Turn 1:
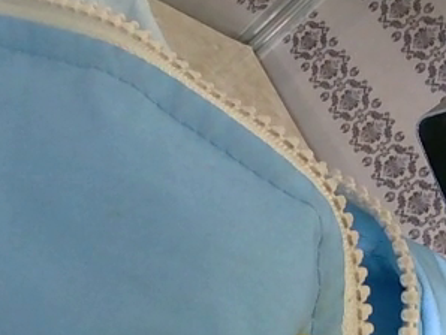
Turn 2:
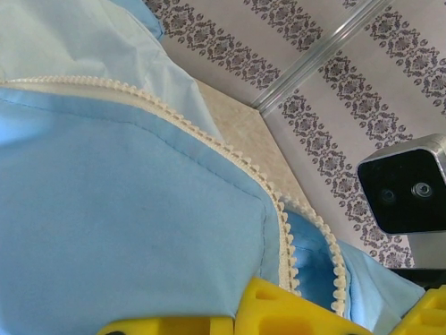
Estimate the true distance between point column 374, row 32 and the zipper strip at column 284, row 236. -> 31.7 in
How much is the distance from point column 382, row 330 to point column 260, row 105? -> 32.7 in
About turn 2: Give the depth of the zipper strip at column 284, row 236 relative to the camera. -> 3.9 in
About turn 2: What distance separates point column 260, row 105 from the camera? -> 36.1 in
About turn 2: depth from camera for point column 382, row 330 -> 4.6 in
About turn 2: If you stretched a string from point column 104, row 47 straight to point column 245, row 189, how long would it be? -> 15.0 in
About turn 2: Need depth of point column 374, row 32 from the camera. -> 30.1 in
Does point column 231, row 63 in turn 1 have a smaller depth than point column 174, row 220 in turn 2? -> no
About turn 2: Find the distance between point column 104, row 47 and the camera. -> 16.3 in
